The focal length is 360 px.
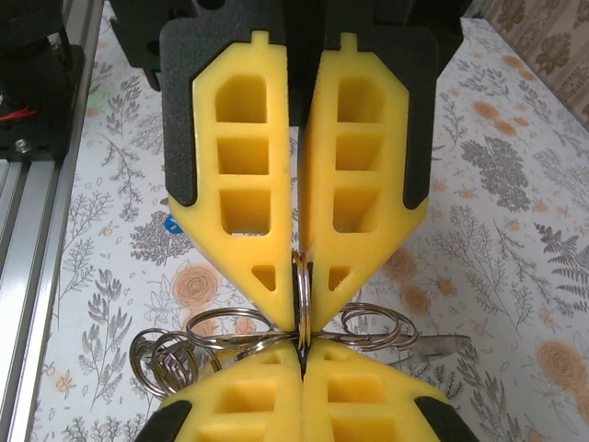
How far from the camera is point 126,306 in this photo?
0.299 meters

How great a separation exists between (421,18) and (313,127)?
0.057 metres

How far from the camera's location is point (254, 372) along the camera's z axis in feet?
0.237

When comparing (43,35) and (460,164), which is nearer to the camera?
(43,35)

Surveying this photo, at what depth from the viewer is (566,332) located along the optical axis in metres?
0.344

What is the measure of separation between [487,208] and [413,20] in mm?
373

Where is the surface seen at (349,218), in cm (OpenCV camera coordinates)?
(1.3, -0.1, 9.1)

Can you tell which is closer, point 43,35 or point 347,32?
point 347,32

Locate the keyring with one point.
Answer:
(300, 293)

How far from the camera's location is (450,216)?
40.7 cm

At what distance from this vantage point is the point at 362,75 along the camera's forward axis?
0.256 feet

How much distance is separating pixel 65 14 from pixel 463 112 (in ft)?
1.971

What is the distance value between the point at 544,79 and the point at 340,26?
753 mm

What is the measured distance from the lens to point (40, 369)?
264 millimetres

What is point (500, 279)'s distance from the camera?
1.208 feet

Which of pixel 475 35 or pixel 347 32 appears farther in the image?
pixel 475 35

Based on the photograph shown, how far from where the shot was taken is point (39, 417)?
9.75 inches

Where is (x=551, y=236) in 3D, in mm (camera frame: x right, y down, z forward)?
(295, 18, 412)
